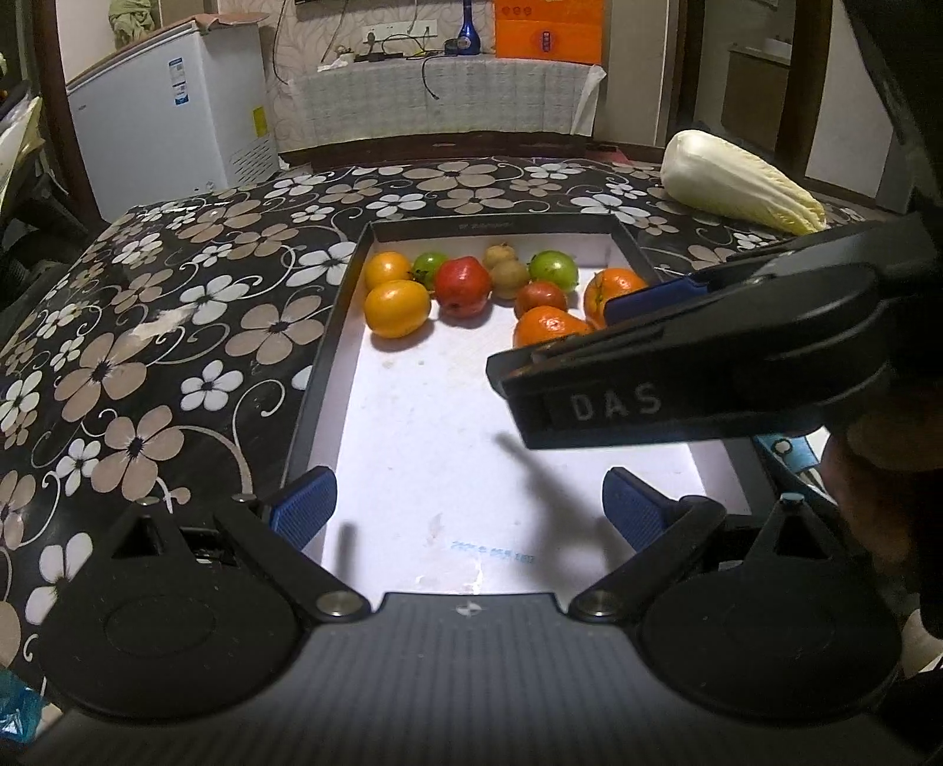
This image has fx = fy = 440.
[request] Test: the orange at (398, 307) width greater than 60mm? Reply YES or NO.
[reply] NO
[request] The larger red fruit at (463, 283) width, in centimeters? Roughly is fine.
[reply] Approximately 3cm.
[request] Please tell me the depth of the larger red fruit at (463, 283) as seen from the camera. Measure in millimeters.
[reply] Its depth is about 250mm.
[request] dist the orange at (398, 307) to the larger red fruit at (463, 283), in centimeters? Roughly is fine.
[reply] The distance is about 4cm.
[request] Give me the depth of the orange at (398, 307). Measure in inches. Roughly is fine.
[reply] Its depth is about 9in.
